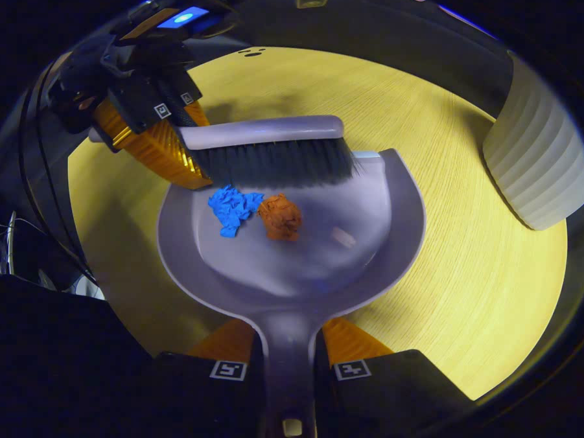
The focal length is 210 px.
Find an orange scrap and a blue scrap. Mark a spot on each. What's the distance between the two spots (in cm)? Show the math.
Orange scrap: at (280, 216), depth ≈ 16.5 cm
Blue scrap: at (231, 208), depth ≈ 17.1 cm
Difference in the image plane ≈ 4.2 cm
Depth difference = 17.1 − 16.5 = 0.6 cm
Distance = √(difference in the image plane² + depth difference²) = √(4.2² + 0.6²) = 4.2 cm
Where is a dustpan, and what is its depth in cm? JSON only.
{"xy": [325, 254], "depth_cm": 15.7}
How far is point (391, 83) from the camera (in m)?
0.281
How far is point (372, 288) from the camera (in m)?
0.119
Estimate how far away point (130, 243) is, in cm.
20.1
